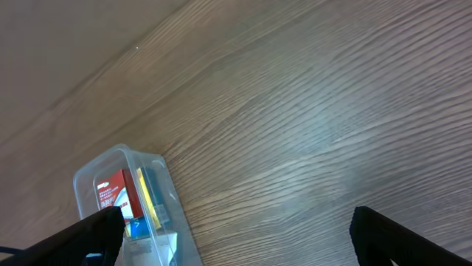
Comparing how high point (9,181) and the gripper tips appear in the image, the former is higher.
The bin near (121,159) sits 35.8 cm from the gripper's fingertips.
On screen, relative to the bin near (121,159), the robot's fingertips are lower.
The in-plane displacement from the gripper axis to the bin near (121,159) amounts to 19.0 cm to the left and 13.7 cm down.
